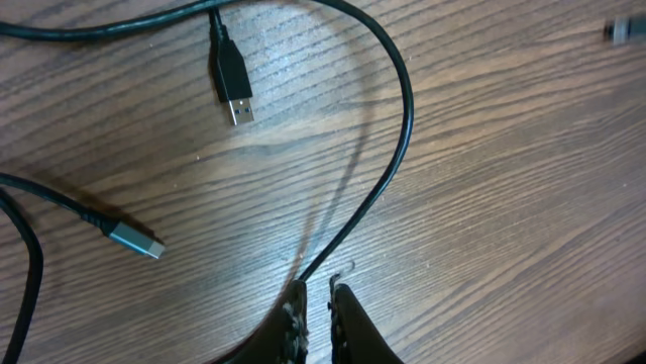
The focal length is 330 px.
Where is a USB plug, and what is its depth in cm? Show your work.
Location: (229, 75)
Endpoints: (211, 70), (243, 62)
Size in the image = sqrt((243 - 211)^2 + (70 - 62)^2) = 33 px
True size: about 1.7 cm
Depth = focal length * true size / size in the image = 330 * 1.7 / 33 = 17.0 cm
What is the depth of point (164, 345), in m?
0.20
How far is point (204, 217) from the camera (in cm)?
18.7
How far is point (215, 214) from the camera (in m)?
0.19
